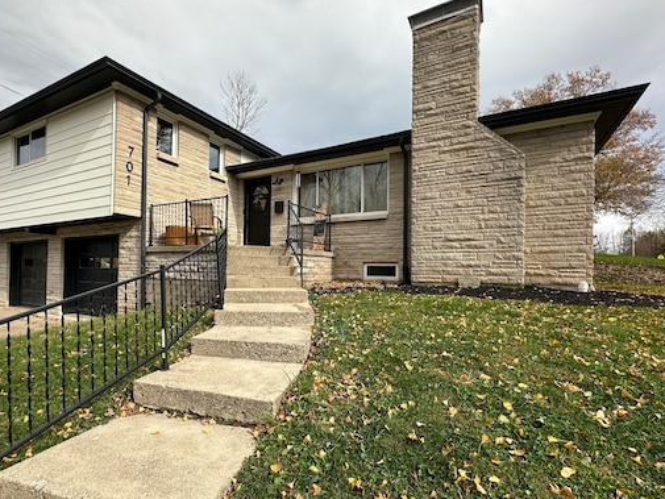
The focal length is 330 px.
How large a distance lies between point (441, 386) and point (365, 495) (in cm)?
134

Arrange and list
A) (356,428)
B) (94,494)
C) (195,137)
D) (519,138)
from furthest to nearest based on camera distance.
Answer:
(195,137) → (519,138) → (356,428) → (94,494)

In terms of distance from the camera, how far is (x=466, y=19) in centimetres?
760

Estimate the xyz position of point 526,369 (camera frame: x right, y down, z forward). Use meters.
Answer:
(1.76, 1.12, 3.19)

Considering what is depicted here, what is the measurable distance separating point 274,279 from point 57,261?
8615mm

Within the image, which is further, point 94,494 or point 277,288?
point 277,288

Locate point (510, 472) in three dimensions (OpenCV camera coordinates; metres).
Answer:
(1.03, 1.31, 1.98)

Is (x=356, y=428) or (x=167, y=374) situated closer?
(x=356, y=428)

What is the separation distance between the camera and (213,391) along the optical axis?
2554 millimetres

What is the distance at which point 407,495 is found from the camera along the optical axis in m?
1.81

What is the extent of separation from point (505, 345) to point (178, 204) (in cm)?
862

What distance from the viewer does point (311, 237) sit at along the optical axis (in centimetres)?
947

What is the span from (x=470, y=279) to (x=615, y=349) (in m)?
3.68

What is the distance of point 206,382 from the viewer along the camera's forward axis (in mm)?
2752

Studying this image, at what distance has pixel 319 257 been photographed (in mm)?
8418

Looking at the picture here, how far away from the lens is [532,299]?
19.8 feet

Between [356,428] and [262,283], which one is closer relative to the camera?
[356,428]

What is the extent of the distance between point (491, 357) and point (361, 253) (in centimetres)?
579

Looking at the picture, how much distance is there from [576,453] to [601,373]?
1334 millimetres

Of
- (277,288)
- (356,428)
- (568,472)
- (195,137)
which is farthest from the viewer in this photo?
(195,137)

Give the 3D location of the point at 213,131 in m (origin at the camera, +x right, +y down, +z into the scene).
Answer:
(-3.81, -3.73, 10.56)

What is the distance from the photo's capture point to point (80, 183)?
810 cm

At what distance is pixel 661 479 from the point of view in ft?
6.48
